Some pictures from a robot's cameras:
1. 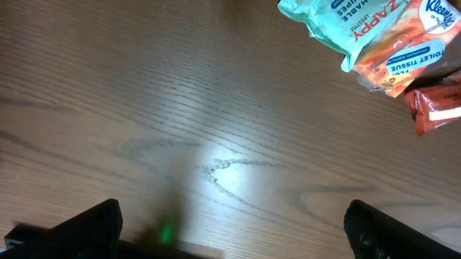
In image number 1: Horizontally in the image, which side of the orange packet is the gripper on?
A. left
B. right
A
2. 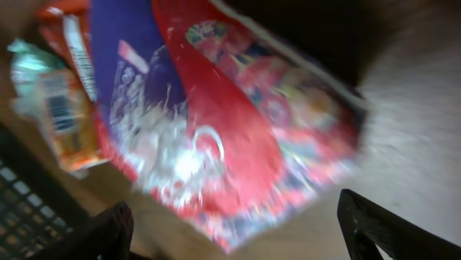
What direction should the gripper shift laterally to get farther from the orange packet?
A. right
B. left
A
